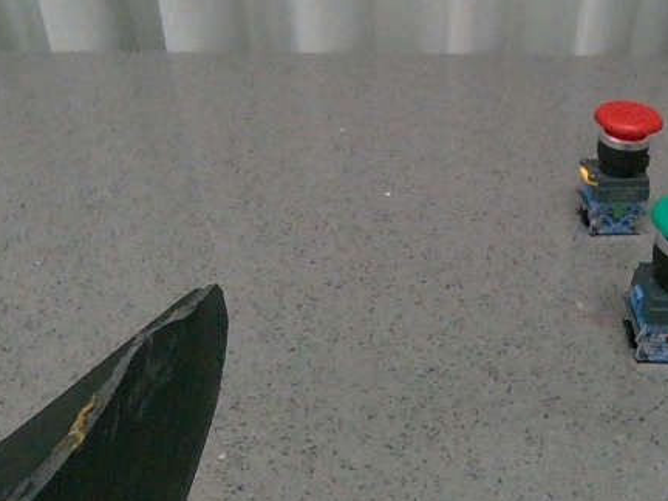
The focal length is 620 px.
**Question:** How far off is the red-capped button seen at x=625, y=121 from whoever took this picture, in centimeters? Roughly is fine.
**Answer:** 34cm.

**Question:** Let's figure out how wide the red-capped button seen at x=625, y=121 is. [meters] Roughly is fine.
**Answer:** 0.04m.

